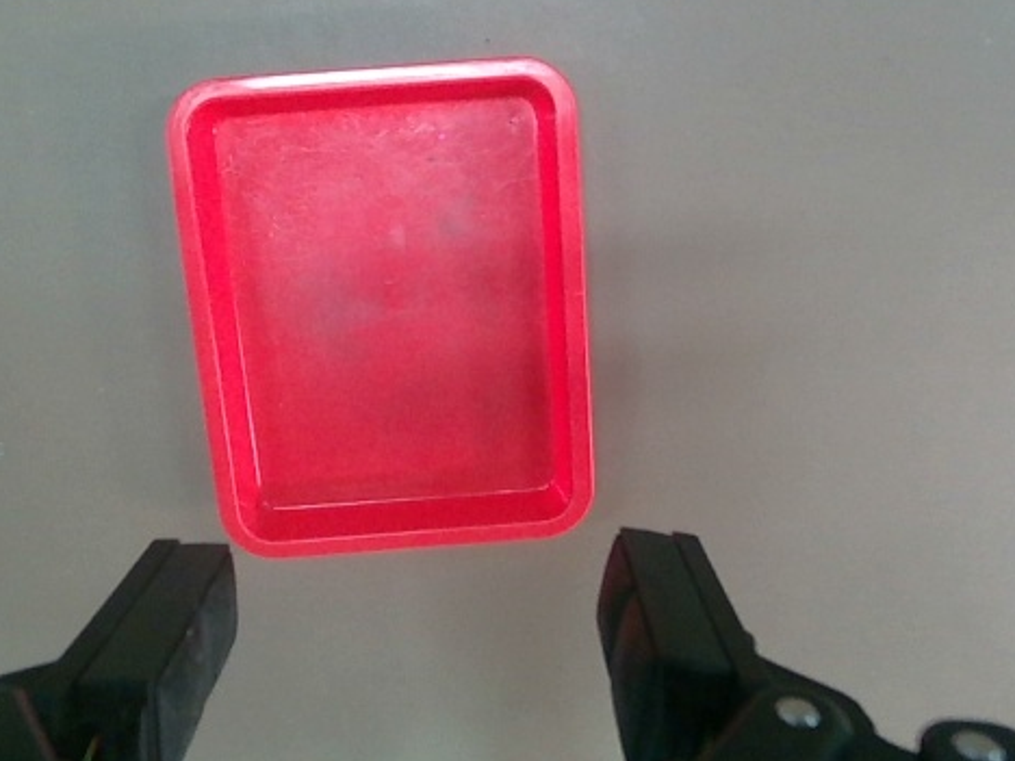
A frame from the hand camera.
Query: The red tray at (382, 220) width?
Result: approx. 0.262 m
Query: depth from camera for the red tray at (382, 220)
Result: approx. 0.580 m
